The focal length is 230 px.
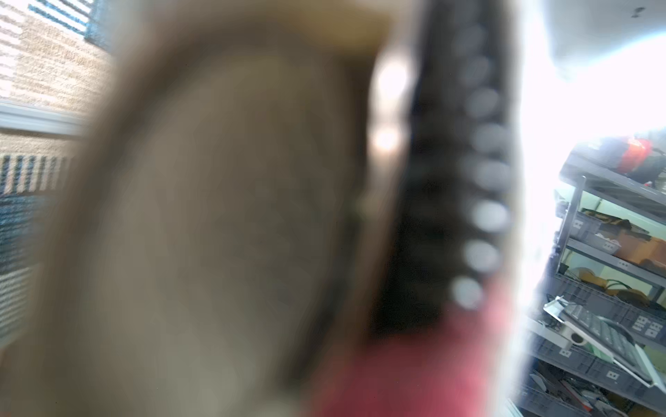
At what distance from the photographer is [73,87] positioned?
0.397 meters

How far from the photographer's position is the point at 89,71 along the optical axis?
41.1cm

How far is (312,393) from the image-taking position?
6.1cm

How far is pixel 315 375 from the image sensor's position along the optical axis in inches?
2.52

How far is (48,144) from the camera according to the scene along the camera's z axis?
1.265 ft

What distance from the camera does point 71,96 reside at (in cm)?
39.9

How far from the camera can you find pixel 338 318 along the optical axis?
7.1cm

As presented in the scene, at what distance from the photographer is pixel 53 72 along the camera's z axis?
36.5 cm
